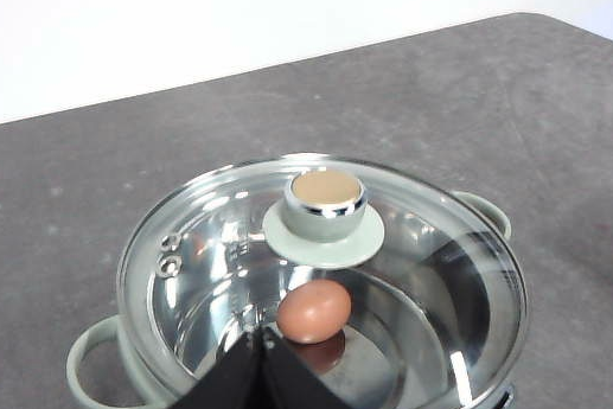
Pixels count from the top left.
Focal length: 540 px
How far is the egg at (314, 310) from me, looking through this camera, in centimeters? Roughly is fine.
38 cm.

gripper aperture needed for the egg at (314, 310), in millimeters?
57 mm.

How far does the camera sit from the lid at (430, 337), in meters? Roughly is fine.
0.38 m.

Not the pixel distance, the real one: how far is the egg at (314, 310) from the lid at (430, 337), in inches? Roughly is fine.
3 in.

